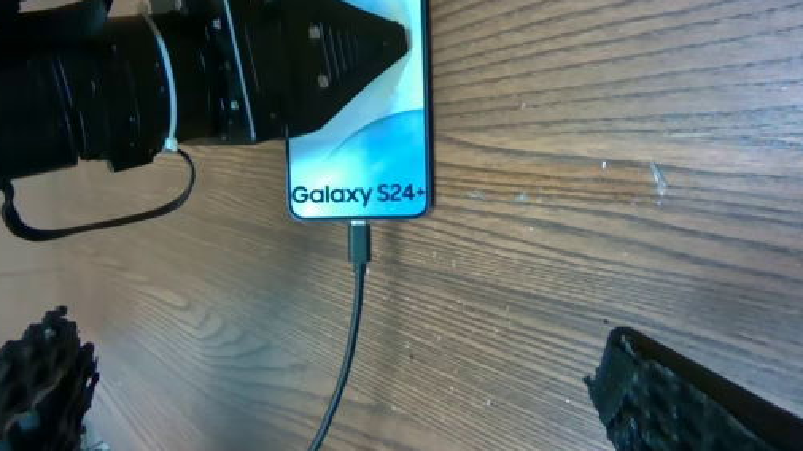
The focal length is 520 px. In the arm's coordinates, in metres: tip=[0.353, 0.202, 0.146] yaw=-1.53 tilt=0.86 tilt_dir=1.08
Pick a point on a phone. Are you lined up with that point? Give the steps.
Phone: pixel (360, 162)
Spot straight below the gripper: (632, 245)
Offset right in the picture ≈ -0.128 m
Offset up in the picture ≈ 0.030 m
Picture right, in the arm's axes = (cos(yaw), sin(yaw)) = (cos(-1.53), sin(-1.53)) = (0.041, -0.999)
Picture up, in the arm's axes = (-sin(yaw), cos(yaw)) = (0.999, 0.041)
Move = offset right × picture right + offset up × picture up = -0.128 × (0.041, -0.999) + 0.030 × (0.999, 0.041) = (0.025, 0.129) m
New position = tip + move = (0.353, 0.202) + (0.025, 0.129) = (0.378, 0.331) m
Length of the move = √(0.025² + 0.129²) = 0.131 m
Lined up (within 0.02 m)? 0.131 ≥ 0.02, so no
